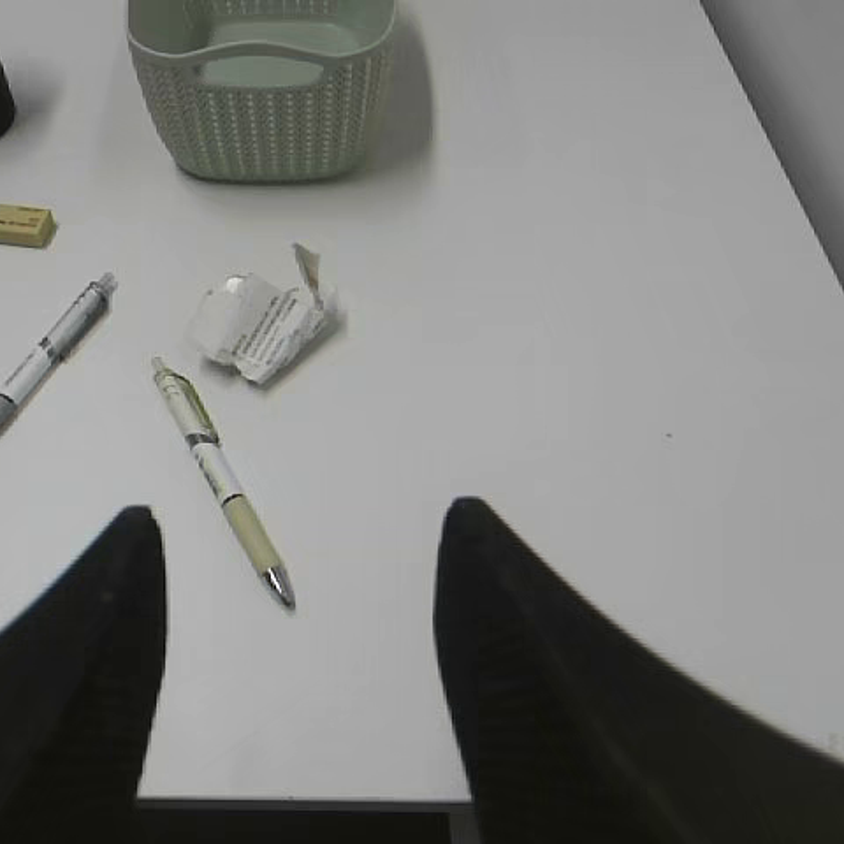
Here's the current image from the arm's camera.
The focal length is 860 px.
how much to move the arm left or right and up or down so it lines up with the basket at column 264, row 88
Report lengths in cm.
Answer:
Left: 1.4 cm, then up: 2.8 cm.
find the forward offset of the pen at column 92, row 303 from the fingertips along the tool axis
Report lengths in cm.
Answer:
33.2 cm.
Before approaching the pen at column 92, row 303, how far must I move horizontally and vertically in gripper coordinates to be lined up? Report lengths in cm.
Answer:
Left: 10.5 cm, then down: 7.2 cm.
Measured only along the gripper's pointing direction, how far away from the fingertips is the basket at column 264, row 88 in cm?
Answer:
38.4 cm.
